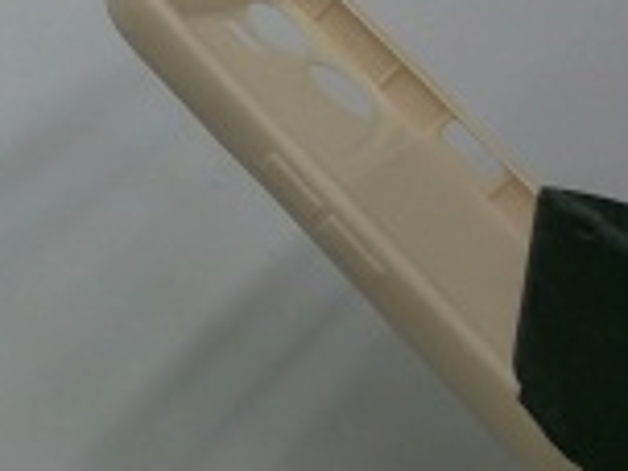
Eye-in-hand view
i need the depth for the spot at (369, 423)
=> About 266 millimetres.
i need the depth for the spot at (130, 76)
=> About 330 millimetres.
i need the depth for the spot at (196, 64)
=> About 167 millimetres.
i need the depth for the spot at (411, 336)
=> About 163 millimetres.
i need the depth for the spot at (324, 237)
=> About 163 millimetres.
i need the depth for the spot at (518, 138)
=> About 343 millimetres.
